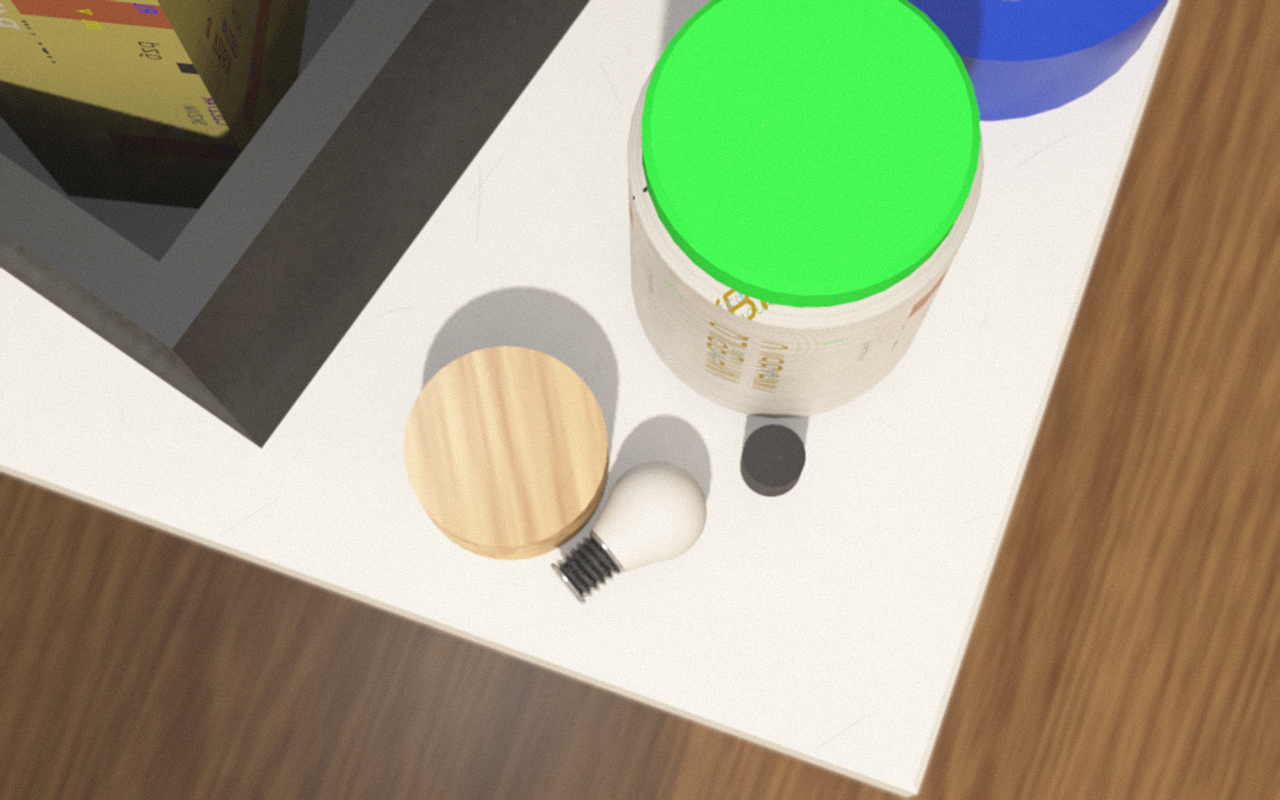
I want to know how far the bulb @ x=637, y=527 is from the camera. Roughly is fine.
60 centimetres

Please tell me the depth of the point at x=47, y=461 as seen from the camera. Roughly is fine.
62 centimetres

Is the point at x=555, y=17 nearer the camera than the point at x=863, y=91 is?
no

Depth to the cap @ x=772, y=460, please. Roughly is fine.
61 centimetres

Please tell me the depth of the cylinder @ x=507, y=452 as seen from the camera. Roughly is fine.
60 centimetres

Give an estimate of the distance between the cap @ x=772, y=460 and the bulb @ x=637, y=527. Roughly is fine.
4 centimetres

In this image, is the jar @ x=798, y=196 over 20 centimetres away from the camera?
yes

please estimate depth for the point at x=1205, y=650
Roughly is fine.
150 centimetres

